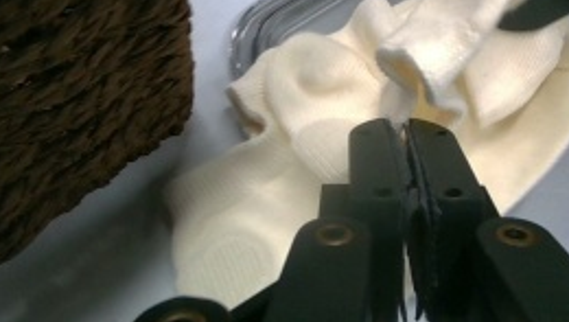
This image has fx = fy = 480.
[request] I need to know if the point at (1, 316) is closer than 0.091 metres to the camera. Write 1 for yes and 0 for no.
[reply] 0
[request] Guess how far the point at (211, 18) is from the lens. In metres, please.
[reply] 0.163 metres
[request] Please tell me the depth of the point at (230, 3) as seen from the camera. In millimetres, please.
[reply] 166 millimetres
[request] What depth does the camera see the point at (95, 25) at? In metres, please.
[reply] 0.084 metres
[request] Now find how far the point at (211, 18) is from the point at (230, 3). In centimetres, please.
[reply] 1.0 centimetres
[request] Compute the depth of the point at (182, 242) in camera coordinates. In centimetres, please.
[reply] 13.4 centimetres
